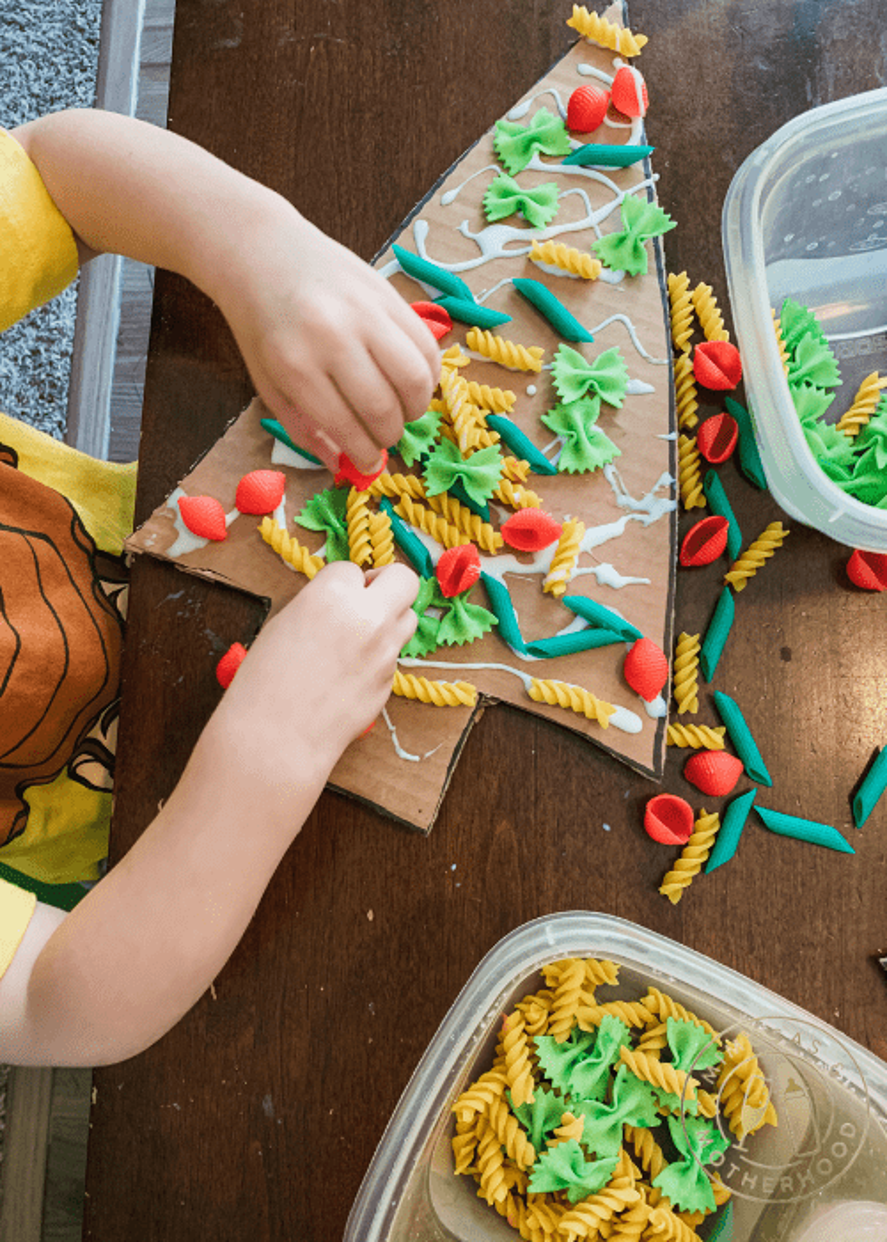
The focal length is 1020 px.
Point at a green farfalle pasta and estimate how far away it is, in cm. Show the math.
Position in the image: (570, 1171)
Opposite edges: (531, 1173), (612, 1171)
Size in pixels = sqrt((612 - 531)^2 + (1173 - 1171)^2) = 81 px
Actual size ≈ 3.4 cm
Depth = focal length * actual size / size in pixels = 1020 * 3.4 / 81 = 42.8 cm
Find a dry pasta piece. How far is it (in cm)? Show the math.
Position in the image: (517, 1060)
Opposite edges: (511, 1014), (522, 1102)
Size in pixels = sqrt((522 - 511)^2 + (1102 - 1014)^2) = 89 px
Actual size ≈ 3.8 cm
Depth = focal length * actual size / size in pixels = 1020 * 3.8 / 89 = 43.6 cm
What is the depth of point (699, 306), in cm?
48.9
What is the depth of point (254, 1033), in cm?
46.5
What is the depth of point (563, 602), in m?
0.476
